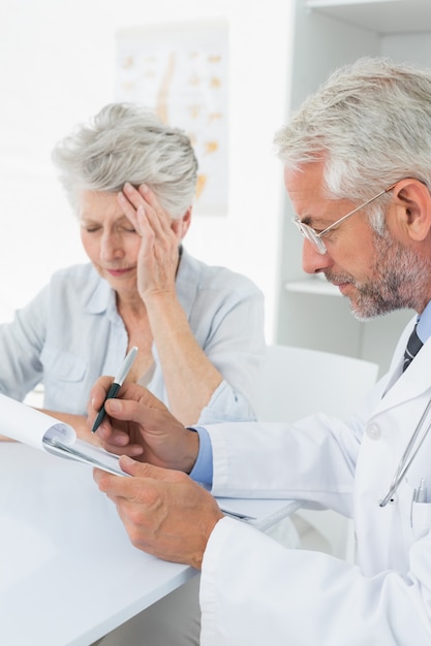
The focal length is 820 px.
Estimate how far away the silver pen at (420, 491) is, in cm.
97.0
